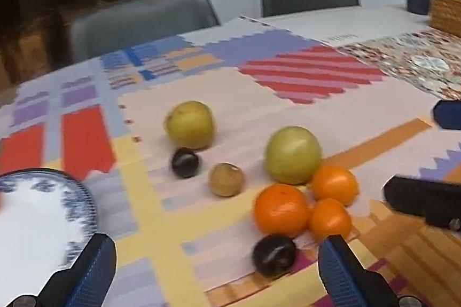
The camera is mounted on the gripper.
Along the image's vertical axis, the small brown kiwi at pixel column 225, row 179 is displaced from the blue-rimmed plate at pixel column 5, row 256 in this direction: up.
Moving the blue-rimmed plate at pixel column 5, row 256 over to the small brown kiwi requires a horizontal shift in the frame to the right.
direction to move the tangerine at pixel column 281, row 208 to reach the blue-rimmed plate at pixel column 5, row 256, left or right: left
